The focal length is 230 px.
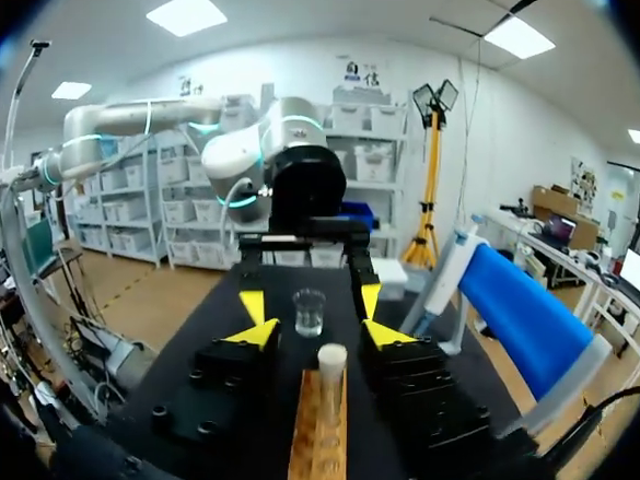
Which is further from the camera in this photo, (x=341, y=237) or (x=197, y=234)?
(x=197, y=234)

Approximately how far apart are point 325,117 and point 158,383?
6.539 feet

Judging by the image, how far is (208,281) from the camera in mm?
2042

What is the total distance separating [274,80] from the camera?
1998 mm

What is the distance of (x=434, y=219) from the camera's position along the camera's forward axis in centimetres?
231.8

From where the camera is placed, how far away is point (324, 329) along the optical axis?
0.486 meters

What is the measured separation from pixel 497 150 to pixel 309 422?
10.028ft

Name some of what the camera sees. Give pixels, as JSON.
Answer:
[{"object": "tube", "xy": [332, 373]}]

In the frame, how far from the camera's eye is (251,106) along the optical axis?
1.796 metres

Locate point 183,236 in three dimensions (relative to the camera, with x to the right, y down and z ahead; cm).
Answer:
(-155.4, -3.6, 230.0)

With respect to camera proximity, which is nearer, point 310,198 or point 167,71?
point 310,198

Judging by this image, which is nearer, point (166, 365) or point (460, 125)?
point (166, 365)

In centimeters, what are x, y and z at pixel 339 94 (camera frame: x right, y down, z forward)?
(19.7, -147.5, 200.6)

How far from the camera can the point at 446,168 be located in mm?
2129

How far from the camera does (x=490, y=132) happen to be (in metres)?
1.944

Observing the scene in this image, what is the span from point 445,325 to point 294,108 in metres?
0.565

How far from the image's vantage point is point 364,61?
1859mm

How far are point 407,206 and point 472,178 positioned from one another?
88.5 cm
